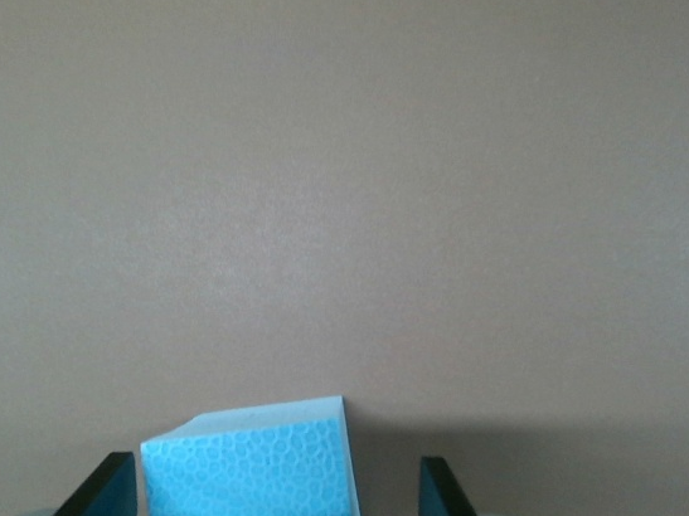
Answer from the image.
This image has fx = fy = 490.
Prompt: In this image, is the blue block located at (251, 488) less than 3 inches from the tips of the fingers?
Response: Yes.

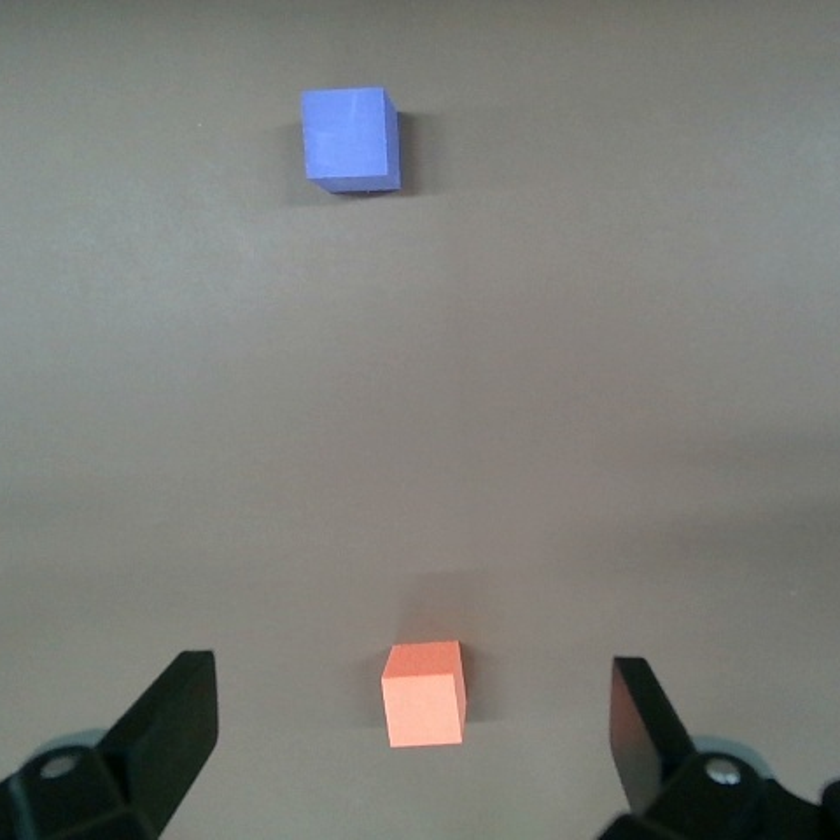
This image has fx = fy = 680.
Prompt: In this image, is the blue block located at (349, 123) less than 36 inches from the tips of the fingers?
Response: Yes.

